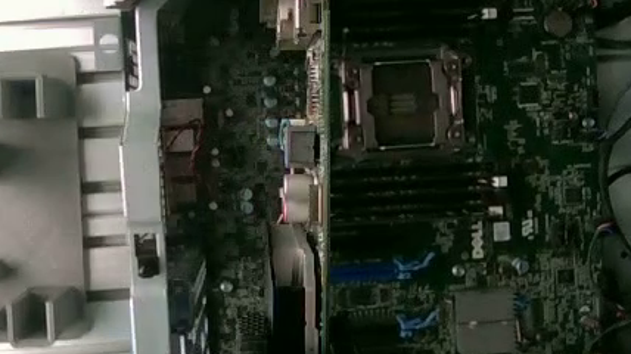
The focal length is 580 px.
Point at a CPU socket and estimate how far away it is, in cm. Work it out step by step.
Pixel: (404, 99)
Opposite edges: (342, 102), (462, 97)
Size in pixels = √((462 - 342)² + (102 - 97)²) = 120 px
Physical size ≈ 8.5 cm
Depth = focal length · physical size / size in pixels = 580 · 8.5 / 120 = 41.1 cm
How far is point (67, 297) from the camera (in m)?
0.404
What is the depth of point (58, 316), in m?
0.388
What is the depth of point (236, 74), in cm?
40.2
